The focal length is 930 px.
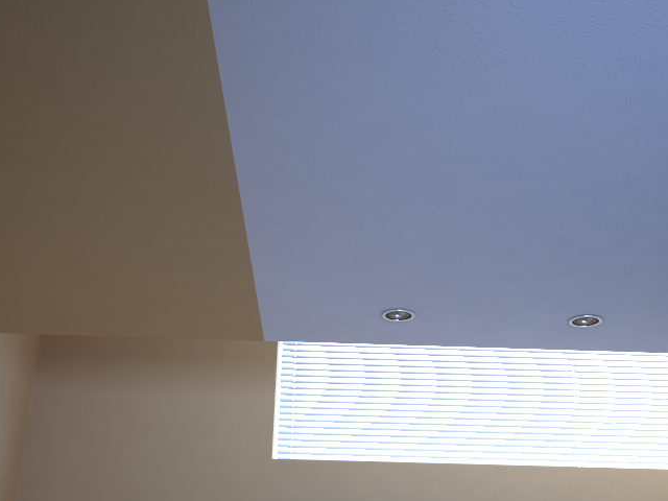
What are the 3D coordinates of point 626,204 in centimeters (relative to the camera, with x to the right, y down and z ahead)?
(140, -22, 443)

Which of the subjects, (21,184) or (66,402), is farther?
(66,402)

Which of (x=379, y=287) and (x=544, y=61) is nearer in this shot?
(x=544, y=61)

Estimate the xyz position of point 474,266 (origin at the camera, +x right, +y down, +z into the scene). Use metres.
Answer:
(0.79, 0.09, 5.17)

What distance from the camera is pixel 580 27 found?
3.26 metres

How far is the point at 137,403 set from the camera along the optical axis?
794 centimetres

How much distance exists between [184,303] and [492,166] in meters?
2.44

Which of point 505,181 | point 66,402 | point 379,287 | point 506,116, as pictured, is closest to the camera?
point 506,116

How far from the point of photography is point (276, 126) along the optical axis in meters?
3.91

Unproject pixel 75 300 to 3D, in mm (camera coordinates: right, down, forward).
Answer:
(-1613, 312, 5815)

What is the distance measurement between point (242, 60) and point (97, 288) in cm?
257

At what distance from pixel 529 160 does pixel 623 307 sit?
1979 mm

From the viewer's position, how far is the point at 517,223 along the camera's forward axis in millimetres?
4662

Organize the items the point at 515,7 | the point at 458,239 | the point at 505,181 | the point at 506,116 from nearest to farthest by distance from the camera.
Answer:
the point at 515,7, the point at 506,116, the point at 505,181, the point at 458,239

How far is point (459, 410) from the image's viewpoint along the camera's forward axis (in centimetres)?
832

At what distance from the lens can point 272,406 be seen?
26.1 feet

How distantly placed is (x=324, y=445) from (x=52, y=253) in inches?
148

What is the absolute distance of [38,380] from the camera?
8017 mm

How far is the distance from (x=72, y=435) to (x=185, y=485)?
1.06m

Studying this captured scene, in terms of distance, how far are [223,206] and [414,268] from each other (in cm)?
122

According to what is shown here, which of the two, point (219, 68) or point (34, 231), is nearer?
point (219, 68)

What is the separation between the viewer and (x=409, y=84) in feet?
11.8

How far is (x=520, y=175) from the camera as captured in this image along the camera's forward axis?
4219 mm
